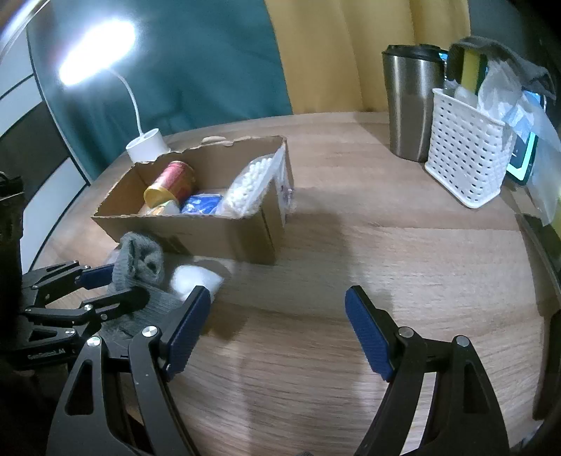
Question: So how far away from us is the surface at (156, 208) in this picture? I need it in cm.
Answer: It's 23.1 centimetres away.

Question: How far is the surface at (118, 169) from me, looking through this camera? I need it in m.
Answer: Depth: 0.494 metres.

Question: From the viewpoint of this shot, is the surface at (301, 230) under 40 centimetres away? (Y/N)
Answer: Y

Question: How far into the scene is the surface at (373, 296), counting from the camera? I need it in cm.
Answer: Depth: 15.4 centimetres.

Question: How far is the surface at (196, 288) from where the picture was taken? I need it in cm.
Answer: That's 10.5 centimetres.

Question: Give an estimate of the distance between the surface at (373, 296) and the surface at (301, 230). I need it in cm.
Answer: Roughly 9.8 centimetres in a straight line.

